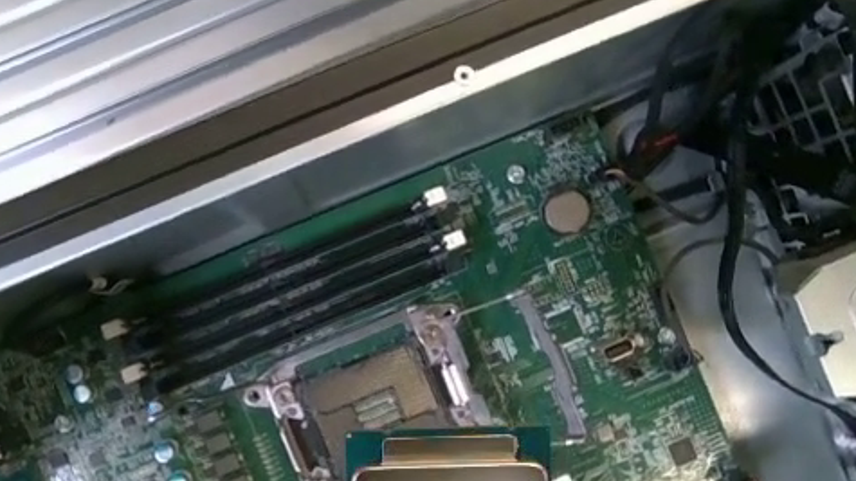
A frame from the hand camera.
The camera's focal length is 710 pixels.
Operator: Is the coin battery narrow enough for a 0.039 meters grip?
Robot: Yes
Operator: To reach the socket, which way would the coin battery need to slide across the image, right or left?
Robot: left
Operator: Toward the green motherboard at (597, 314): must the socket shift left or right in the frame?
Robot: right
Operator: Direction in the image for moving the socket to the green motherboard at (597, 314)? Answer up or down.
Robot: up
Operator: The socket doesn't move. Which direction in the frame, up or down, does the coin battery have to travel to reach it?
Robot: down
